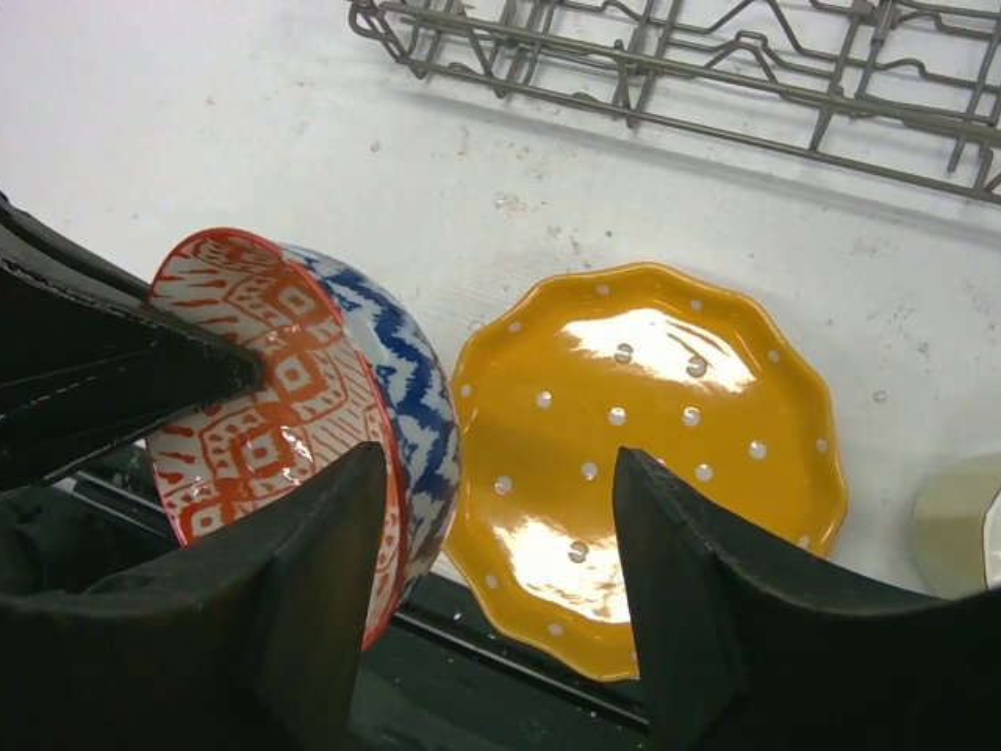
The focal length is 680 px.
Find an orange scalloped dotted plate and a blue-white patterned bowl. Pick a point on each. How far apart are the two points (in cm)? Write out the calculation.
Orange scalloped dotted plate: pixel (638, 359), depth ~ 34.0 cm
Blue-white patterned bowl: pixel (385, 332), depth ~ 15.5 cm
Offset in the image plane ~ 9.2 cm
Depth offset = 34.0 - 15.5 = 18.5 cm
Distance = sqrt(offset in the image plane**2 + depth offset**2) = sqrt(9.2**2 + 18.5**2) = 20.7 cm
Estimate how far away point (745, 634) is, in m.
0.069
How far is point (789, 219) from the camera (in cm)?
38.0
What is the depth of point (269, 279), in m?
0.197
